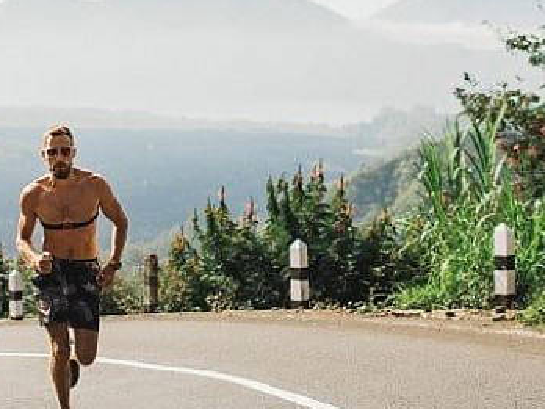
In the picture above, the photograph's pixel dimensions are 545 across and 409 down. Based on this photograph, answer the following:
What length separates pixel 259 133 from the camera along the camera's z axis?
27.1 m

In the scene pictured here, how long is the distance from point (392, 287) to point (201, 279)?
261 centimetres

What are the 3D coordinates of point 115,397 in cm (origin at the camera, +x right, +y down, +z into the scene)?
(-94, 115, 835)

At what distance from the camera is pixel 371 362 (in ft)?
31.3

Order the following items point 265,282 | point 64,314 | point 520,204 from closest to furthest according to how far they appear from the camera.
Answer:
1. point 64,314
2. point 520,204
3. point 265,282

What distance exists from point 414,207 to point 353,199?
86cm

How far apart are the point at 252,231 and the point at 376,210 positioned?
148 centimetres

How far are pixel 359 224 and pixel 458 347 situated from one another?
6078 millimetres

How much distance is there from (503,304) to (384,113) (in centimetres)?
1226

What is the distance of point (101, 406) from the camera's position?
7997 millimetres

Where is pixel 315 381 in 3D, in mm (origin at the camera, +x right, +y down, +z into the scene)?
(266, 1098, 8771)

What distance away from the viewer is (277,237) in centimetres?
1637

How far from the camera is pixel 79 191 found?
6.62 metres

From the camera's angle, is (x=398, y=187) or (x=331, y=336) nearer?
(x=331, y=336)

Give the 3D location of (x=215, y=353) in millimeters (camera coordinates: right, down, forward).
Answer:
(-431, 1124, 10628)

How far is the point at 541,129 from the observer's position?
16.4 m

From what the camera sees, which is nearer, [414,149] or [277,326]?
[277,326]

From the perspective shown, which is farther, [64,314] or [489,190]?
[489,190]

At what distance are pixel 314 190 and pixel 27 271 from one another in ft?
16.5

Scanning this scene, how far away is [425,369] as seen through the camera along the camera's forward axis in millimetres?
9103

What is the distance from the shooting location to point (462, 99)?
18.2m

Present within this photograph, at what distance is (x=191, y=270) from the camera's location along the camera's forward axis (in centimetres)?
1755

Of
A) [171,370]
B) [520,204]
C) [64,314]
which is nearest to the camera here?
[64,314]
